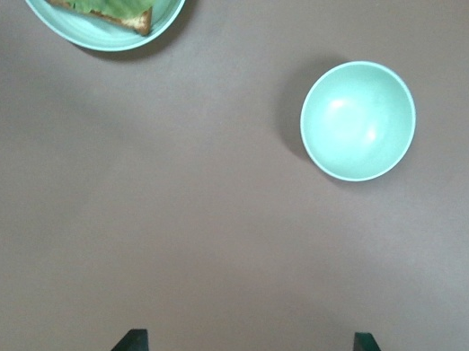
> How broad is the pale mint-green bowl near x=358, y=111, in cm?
14 cm.
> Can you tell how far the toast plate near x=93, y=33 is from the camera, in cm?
41 cm.
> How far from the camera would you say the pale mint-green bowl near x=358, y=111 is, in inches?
17 in.
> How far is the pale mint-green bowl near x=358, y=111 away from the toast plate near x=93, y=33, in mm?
335 mm.
